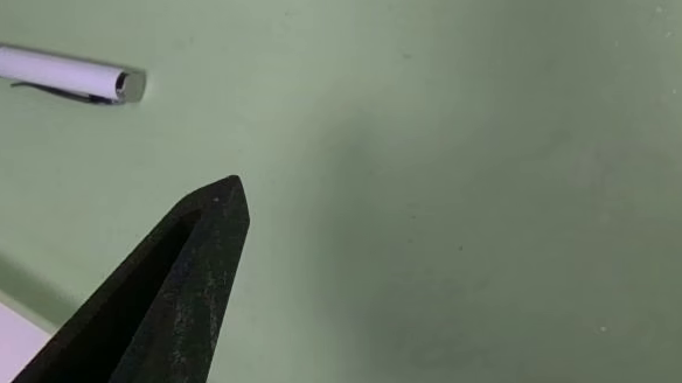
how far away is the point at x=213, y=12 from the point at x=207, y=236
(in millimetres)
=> about 142mm
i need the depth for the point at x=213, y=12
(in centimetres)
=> about 23.3cm
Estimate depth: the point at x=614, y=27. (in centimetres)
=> about 19.1cm
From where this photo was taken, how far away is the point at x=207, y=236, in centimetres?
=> about 10.4cm
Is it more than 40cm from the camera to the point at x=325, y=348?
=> no
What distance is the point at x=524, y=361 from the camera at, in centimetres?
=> about 18.2cm
